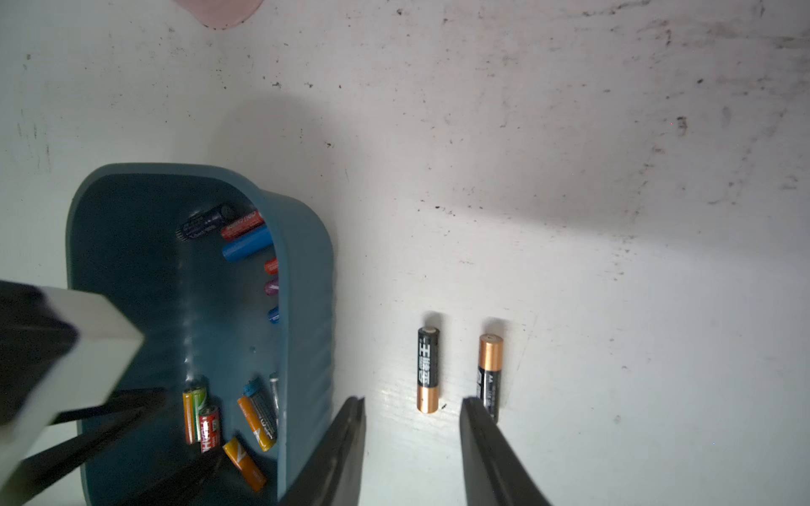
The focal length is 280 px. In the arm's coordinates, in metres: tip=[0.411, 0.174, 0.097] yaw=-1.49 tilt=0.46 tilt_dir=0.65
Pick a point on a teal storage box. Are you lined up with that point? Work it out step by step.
Teal storage box: at (195, 301)
Going straight down, the gripper lands at: (444, 326)
Error right in the picture: about -0.203 m
Error up in the picture: about 0.001 m
Picture right, in the arm's axes = (cos(yaw), sin(yaw)) = (cos(-1.49), sin(-1.49)) = (0.081, -0.997)
Picture up, in the arm's axes = (-sin(yaw), cos(yaw)) = (0.997, 0.081)
Move = error right * picture right + error up * picture up = -0.203 * (0.081, -0.997) + 0.001 * (0.997, 0.081) = (-0.015, 0.202) m
New position = tip + move = (0.411, 0.174) + (-0.015, 0.202) = (0.396, 0.376) m
Length of the move = sqrt((-0.015)^2 + 0.202^2) = 0.203 m
Lined up (within 0.02 m)? 0.203 >= 0.02, so no
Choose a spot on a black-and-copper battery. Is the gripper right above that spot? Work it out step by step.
Black-and-copper battery: at (428, 332)
Going straight down, the gripper lands at: (444, 326)
Error right in the picture: about -0.007 m
Error up in the picture: about -0.001 m
Picture right, in the arm's axes = (cos(yaw), sin(yaw)) = (cos(-1.49), sin(-1.49)) = (0.081, -0.997)
Picture up, in the arm's axes = (-sin(yaw), cos(yaw)) = (0.997, 0.081)
Move = error right * picture right + error up * picture up = -0.007 * (0.081, -0.997) + (-0.001) * (0.997, 0.081) = (-0.002, 0.007) m
New position = tip + move = (0.411, 0.174) + (-0.002, 0.007) = (0.409, 0.181) m
Length of the move = sqrt((-0.002)^2 + 0.007^2) = 0.007 m
Lined up (within 0.02 m)? 0.007 < 0.02, so yes
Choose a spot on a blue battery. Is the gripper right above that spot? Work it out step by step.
Blue battery: at (254, 241)
Going straight down, the gripper lands at: (444, 326)
Error right in the picture: about -0.130 m
Error up in the picture: about 0.049 m
Picture right, in the arm's axes = (cos(yaw), sin(yaw)) = (cos(-1.49), sin(-1.49)) = (0.081, -0.997)
Picture up, in the arm's axes = (-sin(yaw), cos(yaw)) = (0.997, 0.081)
Move = error right * picture right + error up * picture up = -0.130 * (0.081, -0.997) + 0.049 * (0.997, 0.081) = (0.038, 0.134) m
New position = tip + move = (0.411, 0.174) + (0.038, 0.134) = (0.449, 0.308) m
Length of the move = sqrt(0.038^2 + 0.134^2) = 0.139 m
Lined up (within 0.02 m)? 0.139 >= 0.02, so no
